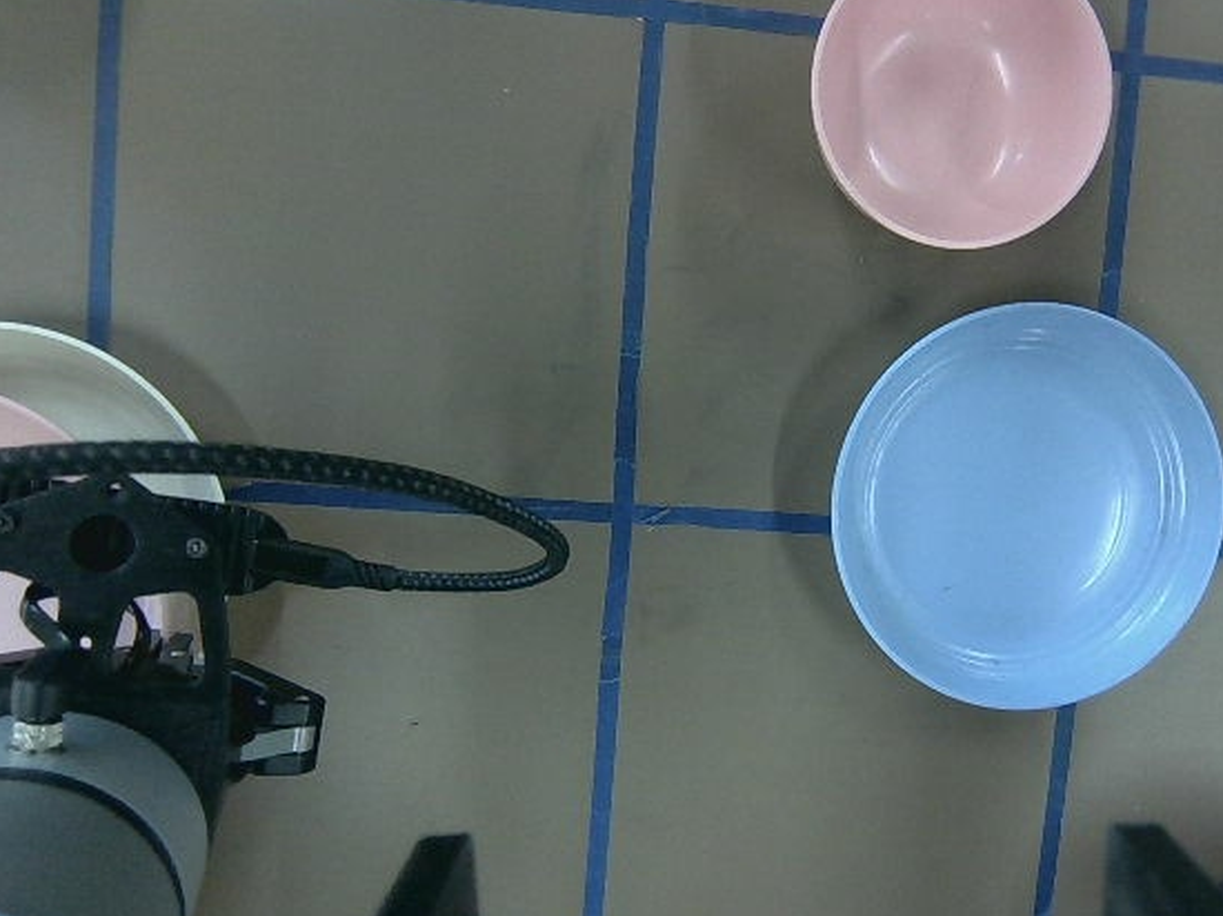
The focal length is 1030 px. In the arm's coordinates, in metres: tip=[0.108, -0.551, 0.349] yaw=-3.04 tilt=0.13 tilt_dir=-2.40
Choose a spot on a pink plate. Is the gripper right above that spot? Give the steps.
Pink plate: at (961, 70)
Spot straight below the gripper: (660, 575)
Offset right in the image ≈ 0.150 m
Offset up in the image ≈ 0.241 m
Image right, in the arm's axes = (cos(yaw), sin(yaw)) = (cos(-3.04), sin(-3.04)) = (-0.995, -0.101)
Image up, in the arm's axes = (-sin(yaw), cos(yaw)) = (0.101, -0.995)
Move = offset right × image right + offset up × image up = 0.150 × (-0.995, -0.101) + 0.241 × (0.101, -0.995) = (-0.125, -0.255) m
New position = tip + move = (0.108, -0.551) + (-0.125, -0.255) = (-0.017, -0.806) m
Distance to move = √((-0.125)² + (-0.255)²) = 0.284 m
Lined up (within 0.02 m)? 0.284 ≥ 0.02, so no
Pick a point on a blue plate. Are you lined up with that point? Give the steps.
Blue plate: at (1030, 490)
Spot straight below the gripper: (660, 575)
Offset right in the image ≈ 0.189 m
Offset up in the image ≈ 0.037 m
Image right, in the arm's axes = (cos(yaw), sin(yaw)) = (cos(-3.04), sin(-3.04)) = (-0.995, -0.101)
Image up, in the arm's axes = (-sin(yaw), cos(yaw)) = (0.101, -0.995)
Move = offset right × image right + offset up × image up = 0.189 × (-0.995, -0.101) + 0.037 × (0.101, -0.995) = (-0.184, -0.056) m
New position = tip + move = (0.108, -0.551) + (-0.184, -0.056) = (-0.076, -0.607) m
Distance to move = √((-0.184)² + (-0.056)²) = 0.192 m
Lined up (within 0.02 m)? 0.192 ≥ 0.02, so no
